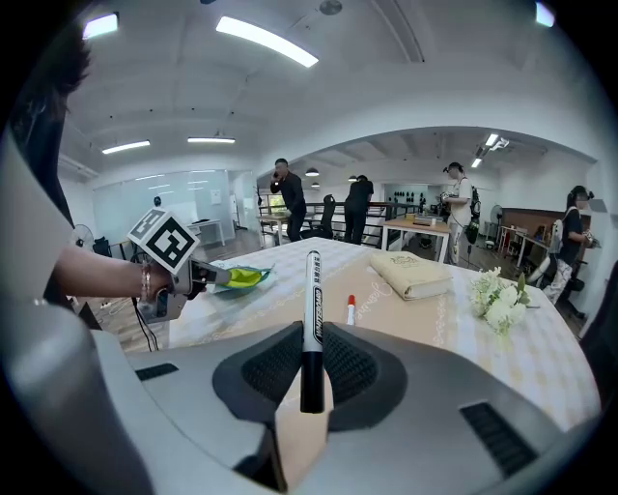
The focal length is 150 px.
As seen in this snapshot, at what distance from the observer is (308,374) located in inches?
3.54

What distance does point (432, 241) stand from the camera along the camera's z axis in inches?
119.79

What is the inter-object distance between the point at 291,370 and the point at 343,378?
3.6 centimetres

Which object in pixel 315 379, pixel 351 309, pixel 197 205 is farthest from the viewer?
pixel 197 205

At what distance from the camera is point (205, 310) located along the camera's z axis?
285 mm

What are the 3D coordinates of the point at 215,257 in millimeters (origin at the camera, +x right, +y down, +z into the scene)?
(-2292, 150, 3078)

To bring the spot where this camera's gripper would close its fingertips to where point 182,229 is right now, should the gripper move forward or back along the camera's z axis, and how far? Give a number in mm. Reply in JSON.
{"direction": "forward", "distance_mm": 61}

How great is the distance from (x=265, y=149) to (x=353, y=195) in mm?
3726

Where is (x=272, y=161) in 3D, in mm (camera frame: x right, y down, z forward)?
(-1218, -2731, 3962)

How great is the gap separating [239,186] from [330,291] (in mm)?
5614

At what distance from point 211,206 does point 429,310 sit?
5.371m

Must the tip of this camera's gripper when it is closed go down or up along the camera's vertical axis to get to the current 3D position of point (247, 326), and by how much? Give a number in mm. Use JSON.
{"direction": "down", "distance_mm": 94}

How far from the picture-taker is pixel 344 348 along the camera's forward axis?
0.249ft

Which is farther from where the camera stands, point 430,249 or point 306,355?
point 430,249

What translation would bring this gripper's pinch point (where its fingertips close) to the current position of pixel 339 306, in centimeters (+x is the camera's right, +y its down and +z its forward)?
(6.6, 6.9, 19.9)

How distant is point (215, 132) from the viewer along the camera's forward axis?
3.123m

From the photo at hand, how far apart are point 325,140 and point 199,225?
402.1 cm

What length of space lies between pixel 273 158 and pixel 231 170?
1.537 metres

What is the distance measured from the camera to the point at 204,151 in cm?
336.5

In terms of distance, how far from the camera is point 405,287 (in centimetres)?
29.6

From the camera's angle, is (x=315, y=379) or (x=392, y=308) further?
(x=392, y=308)

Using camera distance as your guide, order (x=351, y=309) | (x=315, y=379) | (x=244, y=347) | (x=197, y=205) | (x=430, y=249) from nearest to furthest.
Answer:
(x=244, y=347) → (x=315, y=379) → (x=351, y=309) → (x=430, y=249) → (x=197, y=205)

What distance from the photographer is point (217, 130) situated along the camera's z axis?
10.111 feet

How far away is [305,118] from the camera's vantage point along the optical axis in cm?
272.6

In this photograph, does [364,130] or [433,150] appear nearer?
[364,130]

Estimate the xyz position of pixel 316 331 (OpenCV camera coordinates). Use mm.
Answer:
(3, 65, 110)

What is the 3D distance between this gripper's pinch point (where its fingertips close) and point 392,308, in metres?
0.262
